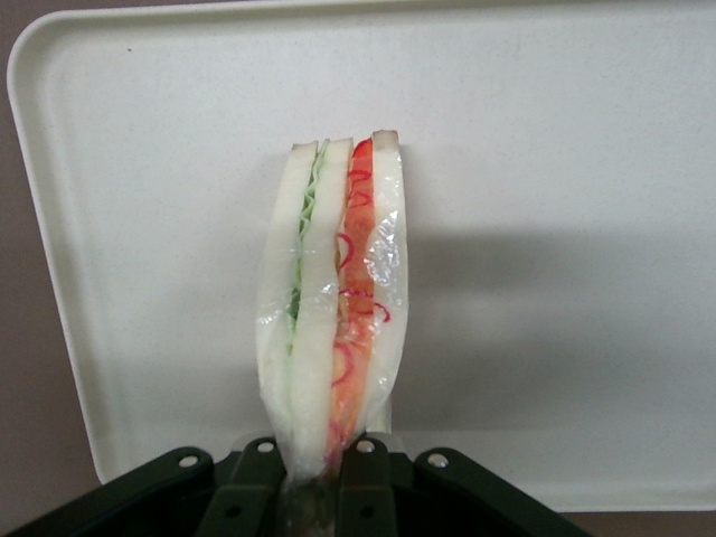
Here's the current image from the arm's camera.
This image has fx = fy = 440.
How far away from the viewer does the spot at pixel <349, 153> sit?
approx. 18.2 cm
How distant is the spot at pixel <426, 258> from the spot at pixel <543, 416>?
approx. 11.3 cm
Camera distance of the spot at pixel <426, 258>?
approx. 22.1 cm
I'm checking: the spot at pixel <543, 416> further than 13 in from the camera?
no
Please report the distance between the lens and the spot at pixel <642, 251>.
approx. 21.7 cm
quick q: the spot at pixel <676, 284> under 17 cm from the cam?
no
